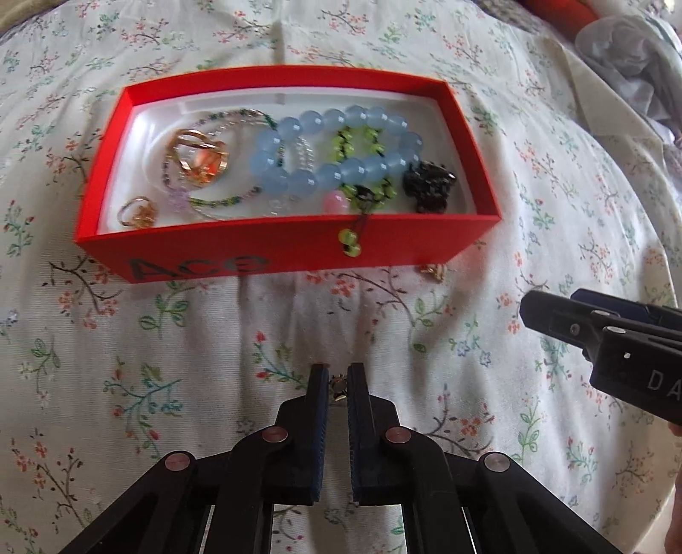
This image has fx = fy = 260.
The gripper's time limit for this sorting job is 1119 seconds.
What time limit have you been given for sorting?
The time limit for sorting is 1119 seconds.

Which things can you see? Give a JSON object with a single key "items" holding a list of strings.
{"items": ["red open box", "light blue beaded bracelet", "green beaded jewellery", "multicoloured beaded strand", "gold-coloured rings", "black hair clip or similar ornate item", "patterned cloth", "black gripper jaws", "another dark tool at the right"]}

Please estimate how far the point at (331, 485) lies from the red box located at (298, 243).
11.3 cm

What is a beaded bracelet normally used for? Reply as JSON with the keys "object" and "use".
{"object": "beaded bracelet", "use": "worn around the wrist as jewellery"}

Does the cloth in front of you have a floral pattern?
Yes, it does.

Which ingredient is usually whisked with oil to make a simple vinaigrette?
Vinegar

